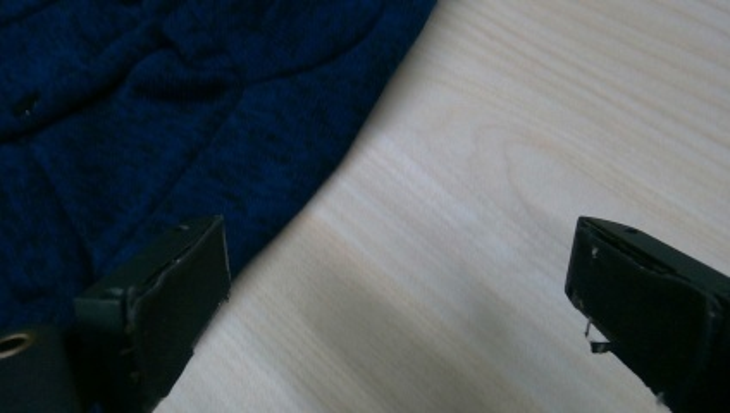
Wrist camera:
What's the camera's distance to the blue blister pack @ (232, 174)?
I can't answer that: there isn't a blue blister pack in the photo.
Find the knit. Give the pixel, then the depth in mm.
(173, 104), 157 mm
